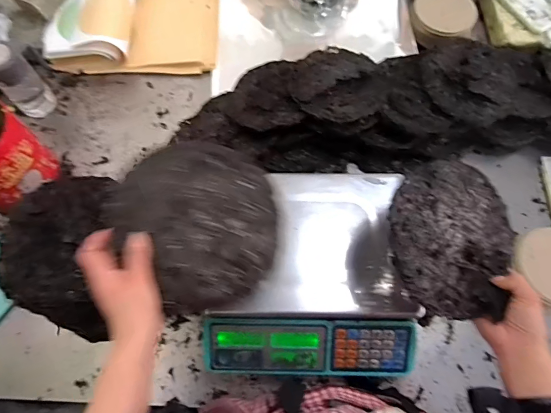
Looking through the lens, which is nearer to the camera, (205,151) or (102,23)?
(205,151)

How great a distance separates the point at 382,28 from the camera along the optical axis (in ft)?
2.964

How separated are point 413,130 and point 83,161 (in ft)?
2.219

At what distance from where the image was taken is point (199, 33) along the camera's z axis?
89.7 centimetres

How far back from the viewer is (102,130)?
815 mm

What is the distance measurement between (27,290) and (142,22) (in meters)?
0.686

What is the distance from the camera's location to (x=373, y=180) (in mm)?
619

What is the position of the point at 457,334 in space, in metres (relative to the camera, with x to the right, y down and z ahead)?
(0.331, 0.234, 0.697)

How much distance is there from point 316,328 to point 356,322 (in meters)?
0.059

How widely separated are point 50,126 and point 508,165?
1006 millimetres

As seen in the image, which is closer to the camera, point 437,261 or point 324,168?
point 437,261

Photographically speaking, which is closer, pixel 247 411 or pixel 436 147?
pixel 247 411

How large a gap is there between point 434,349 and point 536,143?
1.650ft

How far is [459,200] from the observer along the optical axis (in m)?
0.499

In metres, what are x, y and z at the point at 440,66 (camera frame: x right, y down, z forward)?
(0.335, -0.284, 0.773)

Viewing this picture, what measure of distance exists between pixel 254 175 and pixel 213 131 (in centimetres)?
34.7

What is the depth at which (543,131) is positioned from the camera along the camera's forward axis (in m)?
0.812

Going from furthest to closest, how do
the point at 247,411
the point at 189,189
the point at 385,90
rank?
the point at 385,90
the point at 247,411
the point at 189,189

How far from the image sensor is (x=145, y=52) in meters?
0.869

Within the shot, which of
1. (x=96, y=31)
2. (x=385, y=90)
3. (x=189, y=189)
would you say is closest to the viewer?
(x=189, y=189)

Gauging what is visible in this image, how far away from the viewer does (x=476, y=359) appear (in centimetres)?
68.2

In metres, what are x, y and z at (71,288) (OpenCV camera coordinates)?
(-0.266, 0.107, 0.480)

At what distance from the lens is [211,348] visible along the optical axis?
0.569 meters
